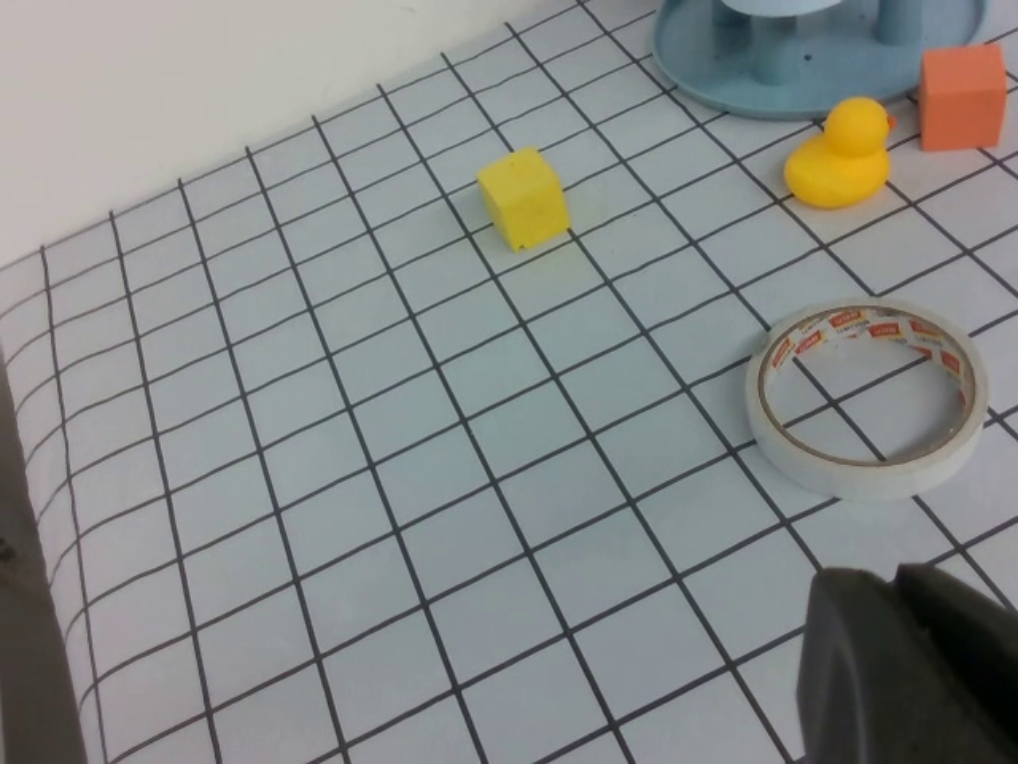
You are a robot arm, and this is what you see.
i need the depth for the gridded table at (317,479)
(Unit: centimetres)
45 centimetres
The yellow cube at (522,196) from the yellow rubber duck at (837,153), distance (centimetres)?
15 centimetres
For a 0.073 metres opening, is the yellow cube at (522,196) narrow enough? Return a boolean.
true
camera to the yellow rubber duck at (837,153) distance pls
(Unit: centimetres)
47 centimetres
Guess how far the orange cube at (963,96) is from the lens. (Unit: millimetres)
464 millimetres
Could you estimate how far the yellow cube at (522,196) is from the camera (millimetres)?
487 millimetres
